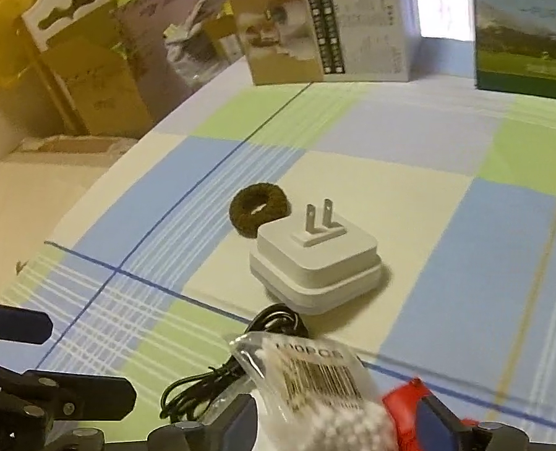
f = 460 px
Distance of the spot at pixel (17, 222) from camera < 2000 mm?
yes
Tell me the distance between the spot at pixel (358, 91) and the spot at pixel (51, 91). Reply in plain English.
Around 1128 mm, point to point.
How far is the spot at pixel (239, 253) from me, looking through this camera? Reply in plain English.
It's about 331 mm away.
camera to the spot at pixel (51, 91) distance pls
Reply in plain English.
I'd say 1245 mm.
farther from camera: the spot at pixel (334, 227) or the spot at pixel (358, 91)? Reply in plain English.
The spot at pixel (358, 91).
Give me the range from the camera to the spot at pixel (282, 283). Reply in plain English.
Depth: 253 mm.
